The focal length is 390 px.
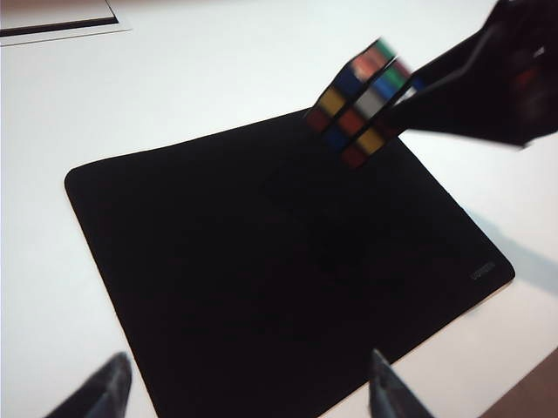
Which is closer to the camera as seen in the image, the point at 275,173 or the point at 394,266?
the point at 394,266

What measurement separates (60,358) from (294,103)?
1.180 ft

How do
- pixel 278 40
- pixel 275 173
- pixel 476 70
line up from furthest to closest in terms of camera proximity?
pixel 278 40 > pixel 275 173 > pixel 476 70

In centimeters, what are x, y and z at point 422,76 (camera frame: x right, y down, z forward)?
(10.1, -10.0, 29.7)

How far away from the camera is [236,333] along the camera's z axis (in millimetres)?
320

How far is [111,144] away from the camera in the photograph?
1.301 ft

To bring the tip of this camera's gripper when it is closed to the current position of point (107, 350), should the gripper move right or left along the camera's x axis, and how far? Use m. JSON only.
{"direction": "left", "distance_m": 0.124}

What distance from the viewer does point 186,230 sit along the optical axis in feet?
1.185

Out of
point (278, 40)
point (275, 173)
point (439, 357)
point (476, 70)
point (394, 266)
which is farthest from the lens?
point (278, 40)

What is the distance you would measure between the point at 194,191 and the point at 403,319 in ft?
0.752

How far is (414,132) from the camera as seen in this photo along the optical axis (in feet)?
1.675

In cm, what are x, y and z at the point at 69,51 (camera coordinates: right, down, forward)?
(-24.8, -18.1, 45.4)

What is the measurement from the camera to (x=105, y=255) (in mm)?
332

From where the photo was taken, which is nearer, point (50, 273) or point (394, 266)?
point (50, 273)

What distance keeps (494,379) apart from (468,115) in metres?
0.249

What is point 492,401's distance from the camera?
1.112 feet

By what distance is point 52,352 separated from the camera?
28.7 centimetres

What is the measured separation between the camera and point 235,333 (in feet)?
1.052

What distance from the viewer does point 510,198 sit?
18.96 inches

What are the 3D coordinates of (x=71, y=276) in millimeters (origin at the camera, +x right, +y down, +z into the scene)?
(-172, 53, 320)

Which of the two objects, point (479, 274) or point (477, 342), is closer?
point (477, 342)

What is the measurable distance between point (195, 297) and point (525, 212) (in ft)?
1.295

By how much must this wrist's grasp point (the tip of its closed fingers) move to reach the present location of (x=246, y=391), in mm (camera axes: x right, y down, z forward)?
(-21, 99, 204)

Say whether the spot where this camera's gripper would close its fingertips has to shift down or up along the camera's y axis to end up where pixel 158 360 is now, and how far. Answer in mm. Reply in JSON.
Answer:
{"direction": "down", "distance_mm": 75}

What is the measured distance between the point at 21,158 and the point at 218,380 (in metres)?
0.270

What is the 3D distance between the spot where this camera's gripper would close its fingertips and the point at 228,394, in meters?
0.226

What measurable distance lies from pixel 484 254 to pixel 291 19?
42.3cm
